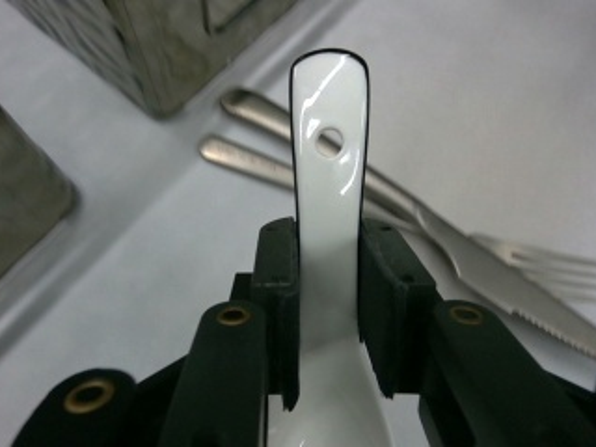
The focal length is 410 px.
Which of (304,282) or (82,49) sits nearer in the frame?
(304,282)

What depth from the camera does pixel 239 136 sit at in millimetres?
197

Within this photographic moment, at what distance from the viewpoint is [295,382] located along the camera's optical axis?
78mm

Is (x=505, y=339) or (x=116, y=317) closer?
(x=505, y=339)

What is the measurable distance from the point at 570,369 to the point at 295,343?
172mm

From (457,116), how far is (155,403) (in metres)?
0.208

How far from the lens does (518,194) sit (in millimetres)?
209

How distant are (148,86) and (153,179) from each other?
0.041 metres

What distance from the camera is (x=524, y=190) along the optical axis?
0.210 meters

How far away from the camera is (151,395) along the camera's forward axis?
0.205 ft

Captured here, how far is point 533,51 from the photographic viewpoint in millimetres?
239

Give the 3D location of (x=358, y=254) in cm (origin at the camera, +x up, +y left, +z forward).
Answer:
(-0.7, -1.4, 9.2)

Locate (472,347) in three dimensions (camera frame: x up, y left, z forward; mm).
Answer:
(-19, -27, 62)

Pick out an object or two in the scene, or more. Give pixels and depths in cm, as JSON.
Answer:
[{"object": "white spoon", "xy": [326, 168], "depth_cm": 8.8}]

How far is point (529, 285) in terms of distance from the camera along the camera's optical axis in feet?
0.583

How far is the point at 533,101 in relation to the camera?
22.8 cm

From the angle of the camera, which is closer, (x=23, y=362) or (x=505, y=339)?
(x=505, y=339)

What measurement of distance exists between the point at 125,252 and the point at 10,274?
4.6 cm
